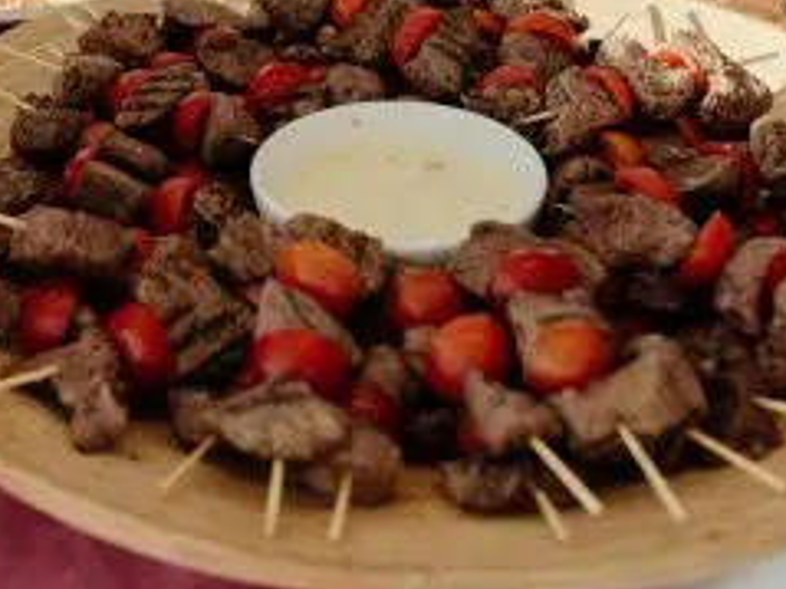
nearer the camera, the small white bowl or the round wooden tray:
the round wooden tray
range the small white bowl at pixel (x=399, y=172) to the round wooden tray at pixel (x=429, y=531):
7 inches
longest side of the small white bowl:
4 inches
